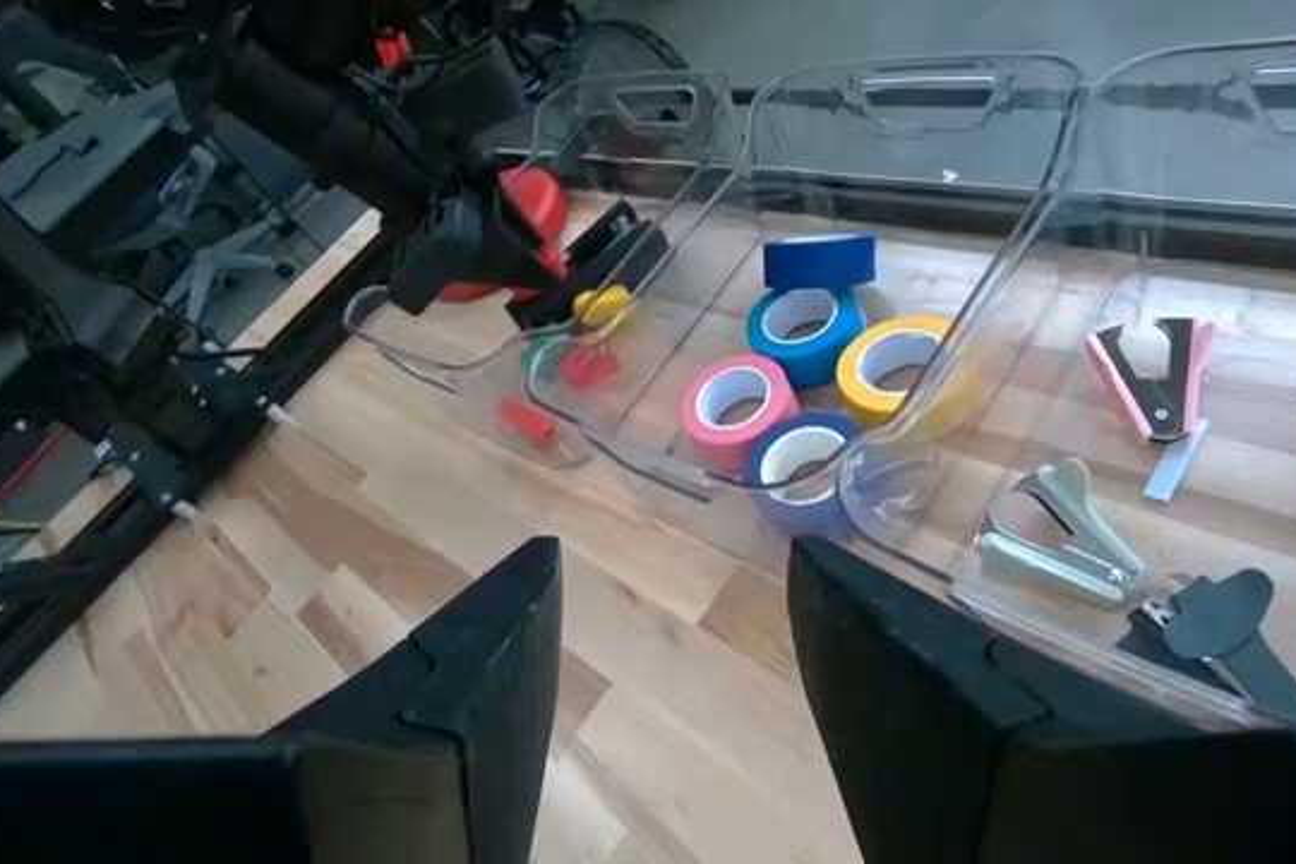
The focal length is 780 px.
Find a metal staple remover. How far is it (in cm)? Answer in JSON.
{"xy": [1095, 567], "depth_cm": 29.2}
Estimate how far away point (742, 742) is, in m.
0.331
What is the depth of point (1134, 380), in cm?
32.8
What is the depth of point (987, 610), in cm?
22.3
